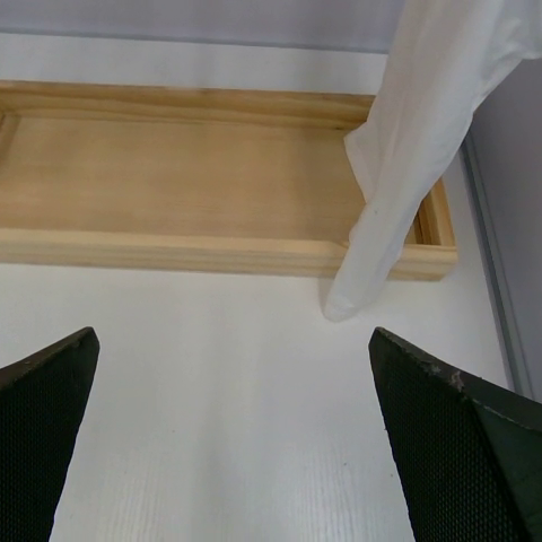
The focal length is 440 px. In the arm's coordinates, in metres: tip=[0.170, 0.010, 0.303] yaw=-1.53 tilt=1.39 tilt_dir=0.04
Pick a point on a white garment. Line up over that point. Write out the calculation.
White garment: pixel (457, 47)
Spot straight below the gripper: (232, 454)
Gap right in the picture ~ 0.120 m
Gap up in the picture ~ 0.163 m
Picture right, in the arm's axes = (cos(yaw), sin(yaw)) = (cos(-1.53), sin(-1.53)) = (0.041, -0.999)
Picture up, in the arm's axes = (-sin(yaw), cos(yaw)) = (0.999, 0.041)
Move = gap right * picture right + gap up * picture up = 0.120 * (0.041, -0.999) + 0.163 * (0.999, 0.041) = (0.168, -0.113) m
Goal = tip + move = (0.170, 0.010) + (0.168, -0.113) = (0.338, -0.103) m
Length of the move = sqrt(0.168**2 + (-0.113)**2) = 0.202 m
Lined up already (within 0.02 m)? 0.202 >= 0.02, so no
